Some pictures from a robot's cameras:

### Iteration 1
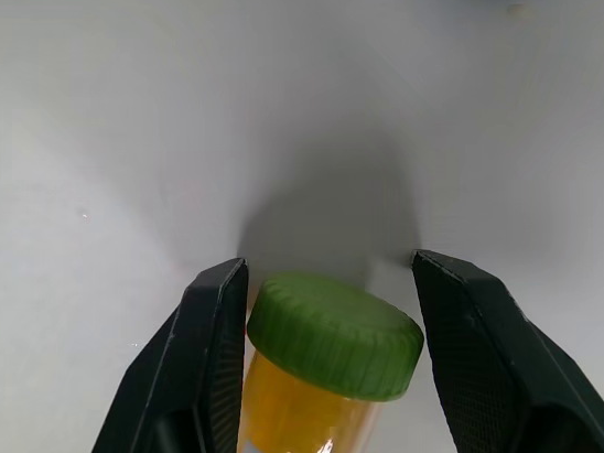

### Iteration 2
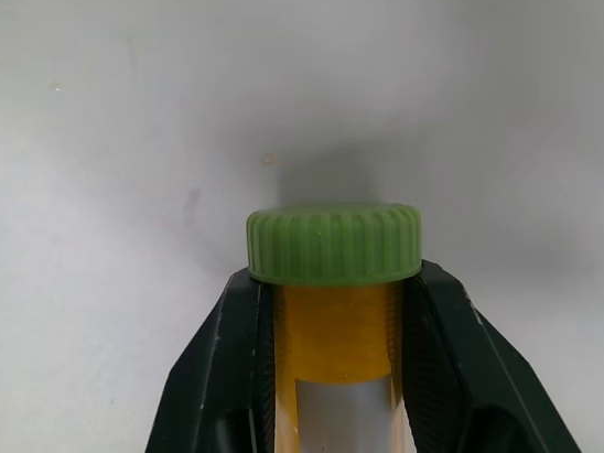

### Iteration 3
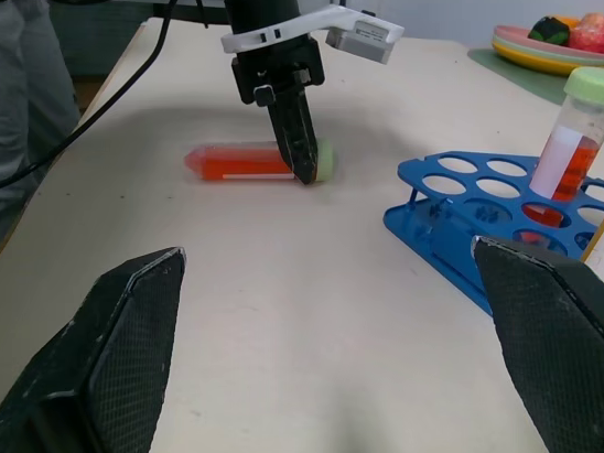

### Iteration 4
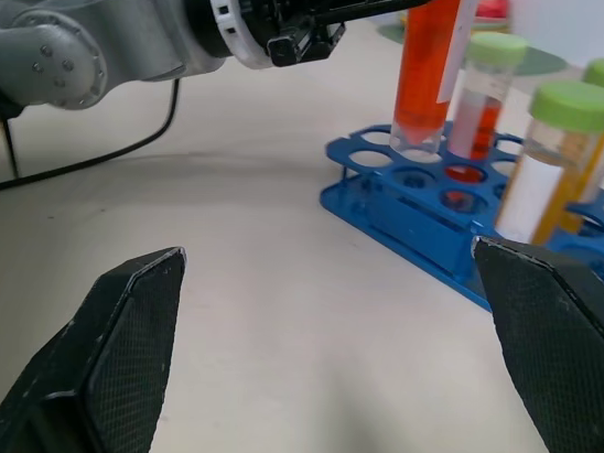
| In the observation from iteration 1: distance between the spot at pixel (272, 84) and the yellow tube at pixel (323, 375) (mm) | 63 |
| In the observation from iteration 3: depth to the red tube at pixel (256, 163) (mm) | 325 |
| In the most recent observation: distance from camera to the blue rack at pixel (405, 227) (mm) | 275 |
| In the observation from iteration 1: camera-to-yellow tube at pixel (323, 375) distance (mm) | 79 |
